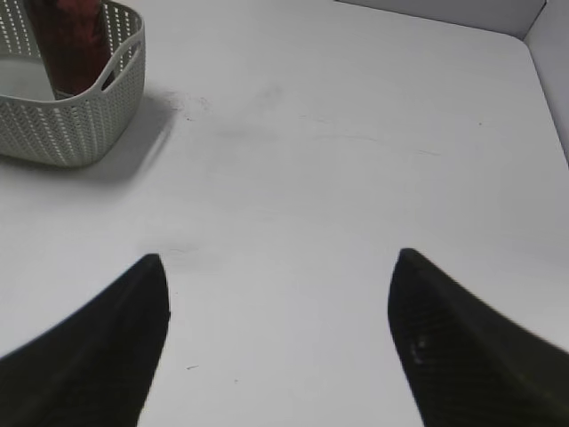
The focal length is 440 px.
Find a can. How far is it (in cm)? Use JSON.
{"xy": [66, 40], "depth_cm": 35.0}
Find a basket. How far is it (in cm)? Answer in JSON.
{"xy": [76, 121], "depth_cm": 33.5}
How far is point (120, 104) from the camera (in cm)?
37.4
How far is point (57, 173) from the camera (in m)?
0.390
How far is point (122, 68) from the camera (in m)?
0.387
